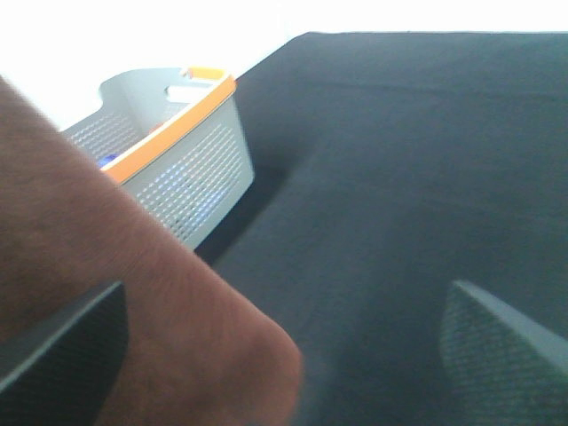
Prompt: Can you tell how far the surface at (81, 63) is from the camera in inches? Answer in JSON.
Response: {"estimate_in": 34.8}

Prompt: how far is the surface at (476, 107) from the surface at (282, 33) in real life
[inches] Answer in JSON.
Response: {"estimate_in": 28.7}

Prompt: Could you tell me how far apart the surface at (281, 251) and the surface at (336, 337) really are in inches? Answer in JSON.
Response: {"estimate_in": 6.2}

